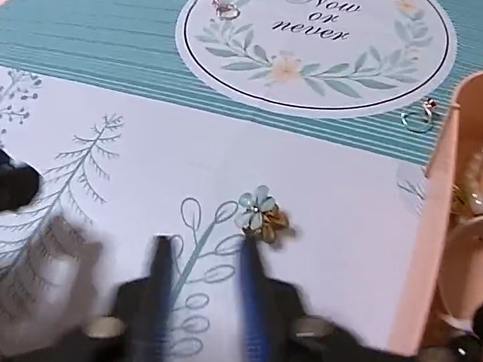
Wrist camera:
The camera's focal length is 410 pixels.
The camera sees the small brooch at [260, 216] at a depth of 18.2 centimeters.
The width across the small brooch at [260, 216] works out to 2.0 centimeters.
